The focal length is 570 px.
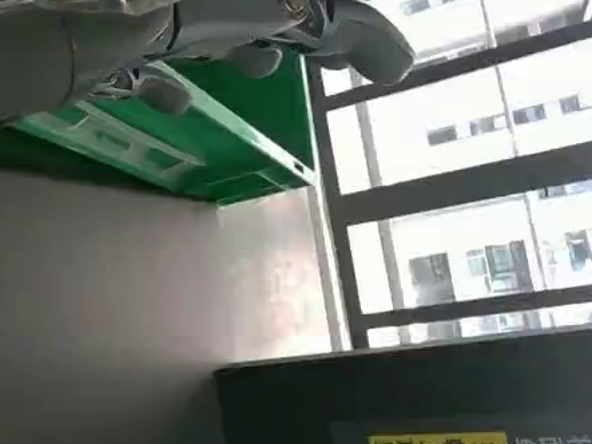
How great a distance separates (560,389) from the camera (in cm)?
34.9

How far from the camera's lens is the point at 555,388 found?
350mm

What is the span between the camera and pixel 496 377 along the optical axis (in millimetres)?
363

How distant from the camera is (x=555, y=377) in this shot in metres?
0.351

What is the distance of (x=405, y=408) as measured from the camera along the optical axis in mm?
381

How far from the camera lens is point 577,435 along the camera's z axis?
0.343 m
